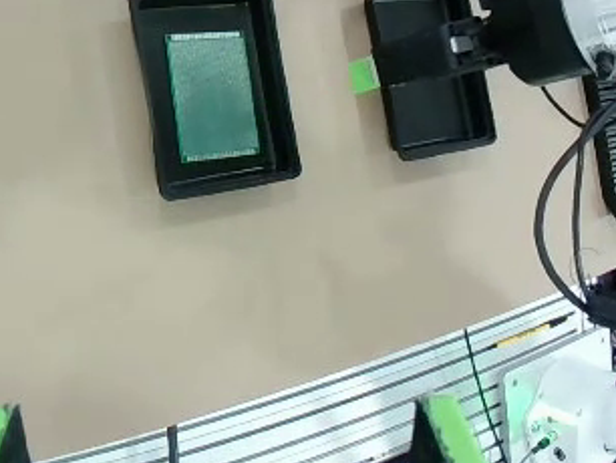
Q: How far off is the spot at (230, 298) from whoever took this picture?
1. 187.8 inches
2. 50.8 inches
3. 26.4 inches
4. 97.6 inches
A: 3
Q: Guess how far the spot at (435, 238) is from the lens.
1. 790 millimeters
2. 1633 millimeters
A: 1
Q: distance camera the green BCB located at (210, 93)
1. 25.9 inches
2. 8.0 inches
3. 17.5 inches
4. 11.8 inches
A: 1
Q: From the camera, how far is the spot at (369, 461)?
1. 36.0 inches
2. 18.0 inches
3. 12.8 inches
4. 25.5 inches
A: 1
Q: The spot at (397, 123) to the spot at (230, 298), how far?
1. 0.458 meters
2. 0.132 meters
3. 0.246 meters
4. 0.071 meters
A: 3
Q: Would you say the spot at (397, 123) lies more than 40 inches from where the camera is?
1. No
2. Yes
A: 1
